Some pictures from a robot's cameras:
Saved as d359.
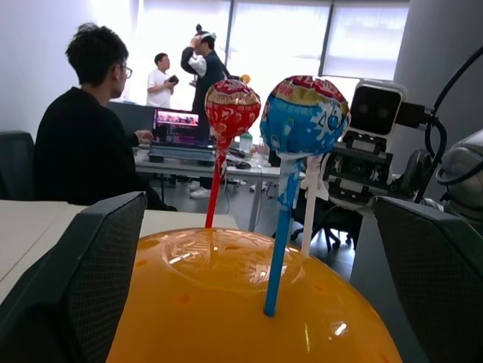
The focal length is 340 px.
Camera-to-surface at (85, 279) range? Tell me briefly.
62 mm or so.
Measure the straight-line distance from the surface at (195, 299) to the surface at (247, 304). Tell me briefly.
roughly 18 mm
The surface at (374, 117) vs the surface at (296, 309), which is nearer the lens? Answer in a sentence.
The surface at (296, 309) is nearer.
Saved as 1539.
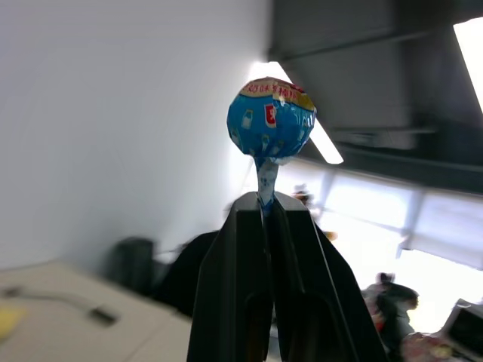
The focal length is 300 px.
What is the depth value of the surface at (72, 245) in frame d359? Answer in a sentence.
The depth is 65 mm.
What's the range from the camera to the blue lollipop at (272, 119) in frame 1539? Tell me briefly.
89 mm.
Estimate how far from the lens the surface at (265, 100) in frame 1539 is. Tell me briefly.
Close to 90 mm.
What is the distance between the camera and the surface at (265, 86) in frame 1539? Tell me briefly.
Depth: 94 mm.
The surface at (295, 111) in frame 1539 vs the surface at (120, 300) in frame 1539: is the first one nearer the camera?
yes
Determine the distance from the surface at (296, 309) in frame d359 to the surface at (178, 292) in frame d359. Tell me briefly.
Looks like 43 mm.
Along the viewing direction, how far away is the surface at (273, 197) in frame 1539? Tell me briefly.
About 88 mm.
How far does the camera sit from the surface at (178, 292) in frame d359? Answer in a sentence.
It's roughly 121 mm from the lens.
